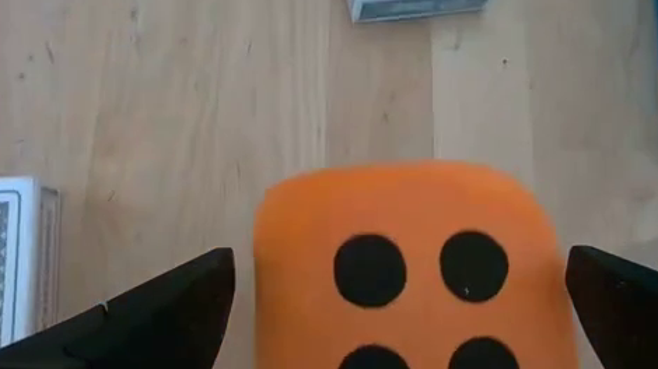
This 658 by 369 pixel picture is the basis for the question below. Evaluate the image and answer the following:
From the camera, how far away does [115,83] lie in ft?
0.623

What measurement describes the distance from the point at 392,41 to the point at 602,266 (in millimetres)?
145

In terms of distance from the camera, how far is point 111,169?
182mm

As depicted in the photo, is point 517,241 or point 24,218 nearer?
point 517,241

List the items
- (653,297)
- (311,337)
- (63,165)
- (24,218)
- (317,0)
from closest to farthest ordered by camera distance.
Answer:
(653,297), (311,337), (24,218), (63,165), (317,0)

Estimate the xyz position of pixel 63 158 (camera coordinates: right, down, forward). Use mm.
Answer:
(-103, -10, 182)

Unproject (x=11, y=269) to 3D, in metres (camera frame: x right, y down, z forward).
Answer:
(-0.104, 0.028, 0.154)

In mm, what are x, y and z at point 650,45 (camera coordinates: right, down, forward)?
(163, -71, 217)

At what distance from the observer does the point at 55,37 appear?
0.192 meters

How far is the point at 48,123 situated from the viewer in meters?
0.184

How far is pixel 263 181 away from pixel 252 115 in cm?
2.9

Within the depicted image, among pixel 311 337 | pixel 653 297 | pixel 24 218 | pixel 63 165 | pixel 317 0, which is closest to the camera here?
pixel 653 297

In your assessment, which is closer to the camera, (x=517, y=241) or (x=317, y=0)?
(x=517, y=241)

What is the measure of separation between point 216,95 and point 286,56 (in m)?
0.035

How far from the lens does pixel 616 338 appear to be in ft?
0.277

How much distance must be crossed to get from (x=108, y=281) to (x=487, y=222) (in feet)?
0.456

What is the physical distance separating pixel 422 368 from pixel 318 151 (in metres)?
0.104

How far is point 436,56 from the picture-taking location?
20.5 cm

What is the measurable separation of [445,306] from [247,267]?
3.57 inches

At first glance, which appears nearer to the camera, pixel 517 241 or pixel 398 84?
pixel 517 241

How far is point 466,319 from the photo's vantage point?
0.363 ft

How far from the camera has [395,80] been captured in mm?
201

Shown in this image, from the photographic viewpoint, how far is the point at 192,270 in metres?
0.091
